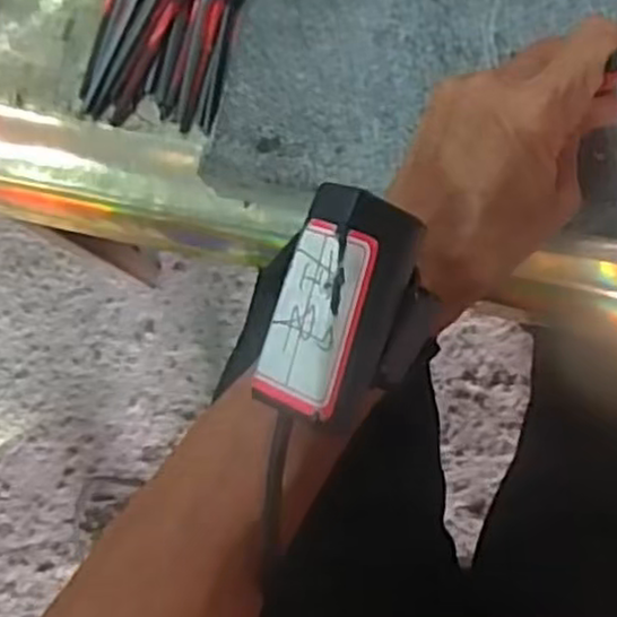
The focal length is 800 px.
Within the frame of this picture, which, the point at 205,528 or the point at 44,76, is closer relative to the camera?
the point at 205,528

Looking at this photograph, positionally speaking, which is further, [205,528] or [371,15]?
[371,15]

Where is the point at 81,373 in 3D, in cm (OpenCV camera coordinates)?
(-25.8, 7.2, 92.7)

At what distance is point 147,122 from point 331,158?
11.5 centimetres

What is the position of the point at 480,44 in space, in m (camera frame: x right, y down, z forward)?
(0.078, -0.120, 0.354)

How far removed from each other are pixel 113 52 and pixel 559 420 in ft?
1.09

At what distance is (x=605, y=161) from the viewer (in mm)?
348

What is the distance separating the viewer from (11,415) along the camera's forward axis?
3.021 feet

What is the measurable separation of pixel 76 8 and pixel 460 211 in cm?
26.1

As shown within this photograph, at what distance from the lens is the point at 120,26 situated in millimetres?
410

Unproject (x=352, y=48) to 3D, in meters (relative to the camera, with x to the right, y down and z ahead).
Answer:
(0.020, -0.119, 0.355)

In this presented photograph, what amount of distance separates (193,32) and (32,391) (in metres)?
0.62

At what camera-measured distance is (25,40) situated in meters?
0.41

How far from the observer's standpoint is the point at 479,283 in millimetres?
275

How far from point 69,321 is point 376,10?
2.201 feet

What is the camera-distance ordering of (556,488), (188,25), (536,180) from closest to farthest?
(536,180)
(188,25)
(556,488)

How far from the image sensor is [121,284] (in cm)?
93.0

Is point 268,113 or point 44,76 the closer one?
point 268,113

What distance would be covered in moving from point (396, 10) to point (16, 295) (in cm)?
69.4

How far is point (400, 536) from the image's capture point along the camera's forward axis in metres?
0.42

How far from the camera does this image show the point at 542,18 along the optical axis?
35.6 cm

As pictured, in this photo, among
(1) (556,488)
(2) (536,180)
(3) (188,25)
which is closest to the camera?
(2) (536,180)

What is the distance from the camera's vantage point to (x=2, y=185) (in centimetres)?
43.4
